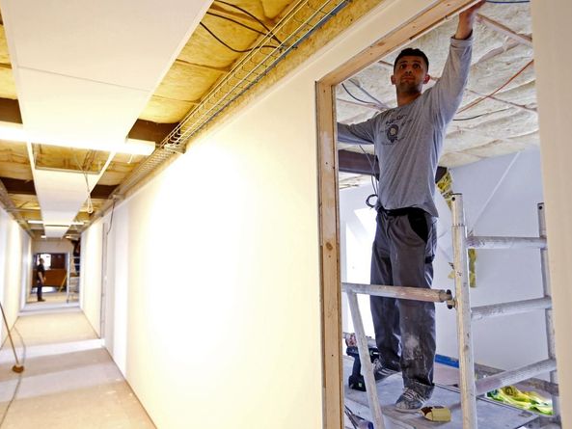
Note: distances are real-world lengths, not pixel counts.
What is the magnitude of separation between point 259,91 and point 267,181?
0.47 metres

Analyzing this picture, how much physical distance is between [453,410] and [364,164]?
2.51 metres

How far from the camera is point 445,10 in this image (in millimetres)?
986

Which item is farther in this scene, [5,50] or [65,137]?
[65,137]

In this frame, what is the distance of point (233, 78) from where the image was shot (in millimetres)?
2120

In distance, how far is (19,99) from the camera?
184 cm

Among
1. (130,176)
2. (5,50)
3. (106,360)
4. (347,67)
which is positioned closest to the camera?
(347,67)

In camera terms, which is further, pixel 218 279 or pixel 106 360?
pixel 106 360

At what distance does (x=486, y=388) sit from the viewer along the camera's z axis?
1.29 meters

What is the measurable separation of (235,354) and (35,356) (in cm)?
534

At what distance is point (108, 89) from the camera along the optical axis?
5.74ft

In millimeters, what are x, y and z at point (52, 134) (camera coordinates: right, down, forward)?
(-1445, -495, 2323)

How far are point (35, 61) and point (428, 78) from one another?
1673 mm

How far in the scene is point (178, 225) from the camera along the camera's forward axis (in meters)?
2.89

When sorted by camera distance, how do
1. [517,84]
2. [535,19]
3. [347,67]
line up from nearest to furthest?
[535,19] → [347,67] → [517,84]

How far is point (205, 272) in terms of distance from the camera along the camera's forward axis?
7.69 feet

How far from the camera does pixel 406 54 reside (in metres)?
1.72

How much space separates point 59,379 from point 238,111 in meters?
4.46

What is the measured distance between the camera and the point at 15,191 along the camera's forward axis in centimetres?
523

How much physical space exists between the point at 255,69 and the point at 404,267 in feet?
3.63

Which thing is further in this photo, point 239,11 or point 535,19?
point 239,11

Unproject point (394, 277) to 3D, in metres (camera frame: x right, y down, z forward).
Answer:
(0.48, 0.28, 1.67)

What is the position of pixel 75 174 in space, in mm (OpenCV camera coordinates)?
(-2020, -380, 3607)
